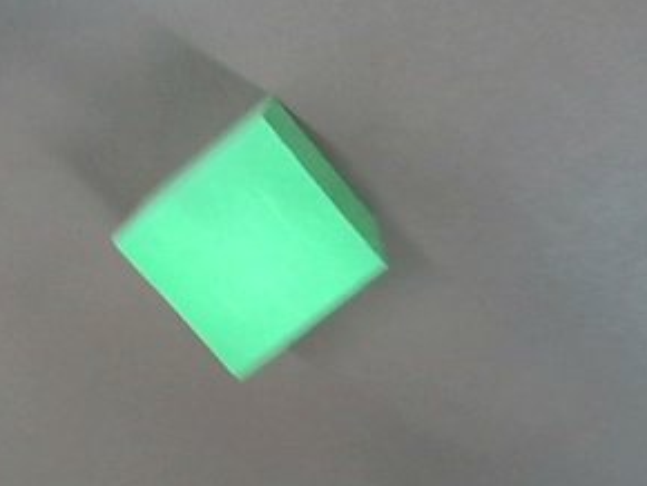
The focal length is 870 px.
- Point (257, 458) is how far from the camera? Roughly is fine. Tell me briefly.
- I'd say 0.35 meters.
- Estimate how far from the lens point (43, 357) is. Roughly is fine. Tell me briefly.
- Approximately 0.34 meters.
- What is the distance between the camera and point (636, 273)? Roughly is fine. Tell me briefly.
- Roughly 0.34 meters.
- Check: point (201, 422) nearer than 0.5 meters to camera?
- Yes
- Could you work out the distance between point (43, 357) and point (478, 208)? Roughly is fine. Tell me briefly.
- Looks like 0.18 meters.
